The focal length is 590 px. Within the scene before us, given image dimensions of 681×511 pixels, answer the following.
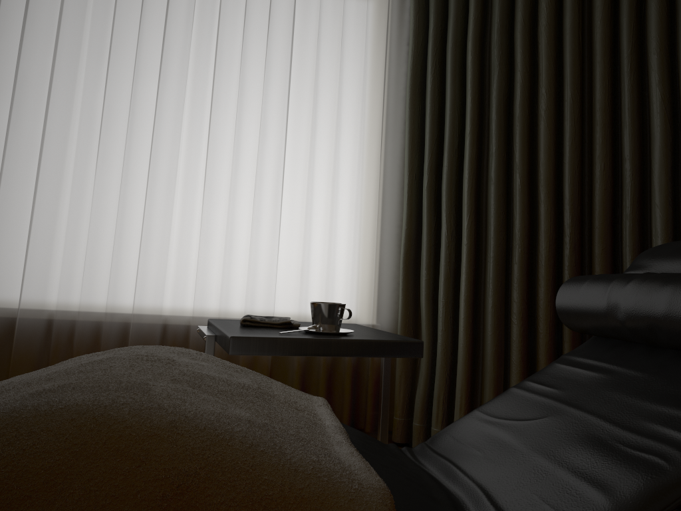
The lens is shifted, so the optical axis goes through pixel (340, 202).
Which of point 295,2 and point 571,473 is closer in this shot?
point 571,473

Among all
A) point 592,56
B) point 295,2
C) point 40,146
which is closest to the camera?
point 592,56

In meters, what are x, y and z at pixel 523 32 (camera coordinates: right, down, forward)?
(0.72, -0.67, 2.31)

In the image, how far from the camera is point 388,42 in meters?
2.70

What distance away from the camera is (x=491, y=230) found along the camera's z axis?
7.41ft

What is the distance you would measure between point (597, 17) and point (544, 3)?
8.2 inches

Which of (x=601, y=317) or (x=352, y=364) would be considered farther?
(x=352, y=364)

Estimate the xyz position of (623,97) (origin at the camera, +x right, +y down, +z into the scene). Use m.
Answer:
(1.02, -0.38, 2.12)

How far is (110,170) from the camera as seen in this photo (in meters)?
2.44

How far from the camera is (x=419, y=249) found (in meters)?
2.52

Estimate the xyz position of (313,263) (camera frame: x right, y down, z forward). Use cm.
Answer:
(-12, 26, 254)

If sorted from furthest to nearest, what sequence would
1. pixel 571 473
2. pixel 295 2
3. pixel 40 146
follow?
pixel 295 2
pixel 40 146
pixel 571 473

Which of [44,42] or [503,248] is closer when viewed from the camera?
[503,248]

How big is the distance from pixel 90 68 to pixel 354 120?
45.1 inches

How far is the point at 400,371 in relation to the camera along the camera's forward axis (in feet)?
8.01

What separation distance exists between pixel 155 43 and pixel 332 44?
0.78m

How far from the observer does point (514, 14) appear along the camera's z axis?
95.5 inches

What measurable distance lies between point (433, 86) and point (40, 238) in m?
1.72

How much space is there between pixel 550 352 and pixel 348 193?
3.44 feet

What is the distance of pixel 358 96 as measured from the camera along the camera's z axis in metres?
2.66

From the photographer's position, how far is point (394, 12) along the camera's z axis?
273 cm

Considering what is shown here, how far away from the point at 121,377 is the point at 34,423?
0.57 ft

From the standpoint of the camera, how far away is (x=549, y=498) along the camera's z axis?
33.4 inches
